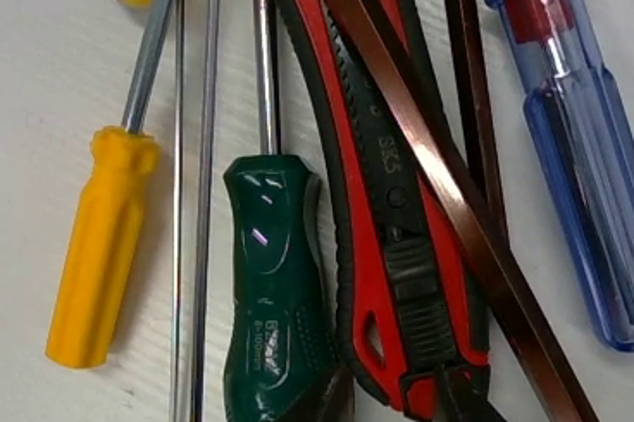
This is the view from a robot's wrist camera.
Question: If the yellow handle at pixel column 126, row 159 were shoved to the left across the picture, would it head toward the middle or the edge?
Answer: the edge

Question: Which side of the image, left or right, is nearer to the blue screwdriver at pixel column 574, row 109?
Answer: right

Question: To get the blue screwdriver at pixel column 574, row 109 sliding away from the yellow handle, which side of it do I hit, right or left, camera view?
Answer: left

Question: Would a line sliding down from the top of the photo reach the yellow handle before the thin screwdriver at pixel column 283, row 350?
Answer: yes

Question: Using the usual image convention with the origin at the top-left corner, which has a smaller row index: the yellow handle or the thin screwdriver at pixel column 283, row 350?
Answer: the yellow handle

